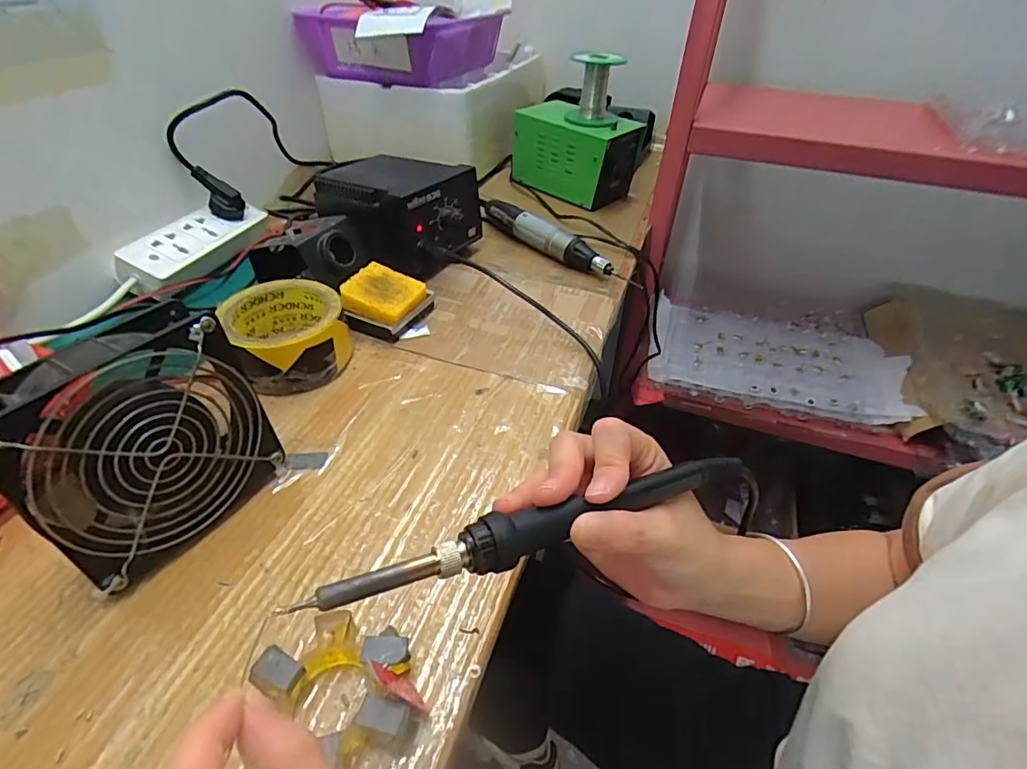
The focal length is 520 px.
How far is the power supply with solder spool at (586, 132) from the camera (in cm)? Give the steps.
Edges: (588, 52), (588, 210)
Real size: about 21.1 cm
Size in the image = 210 - 52 = 158 px
Depth = focal length * real size / size in the image = 520 * 21.1 / 158 = 69.4 cm
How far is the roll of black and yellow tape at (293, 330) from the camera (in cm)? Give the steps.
Edges: (225, 337), (340, 299)
Real size: about 10.1 cm
Size in the image = sqrt((340 - 225)^2 + (337 - 299)^2) = 121 px
Depth = focal length * real size / size in the image = 520 * 10.1 / 121 = 43.4 cm
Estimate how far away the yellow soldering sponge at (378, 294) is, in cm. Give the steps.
Edges: (346, 280), (412, 309)
Real size: about 6.6 cm
Size in the image = sqrt((412 - 346)^2 + (309 - 280)^2) = 72 px
Depth = focal length * real size / size in the image = 520 * 6.6 / 72 = 47.7 cm
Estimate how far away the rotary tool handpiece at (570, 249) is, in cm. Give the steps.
Edges: (481, 204), (640, 287)
Real size: about 20.6 cm
Size in the image = sqrt((640 - 481)^2 + (287 - 204)^2) = 179 px
Depth = focal length * real size / size in the image = 520 * 20.6 / 179 = 59.8 cm
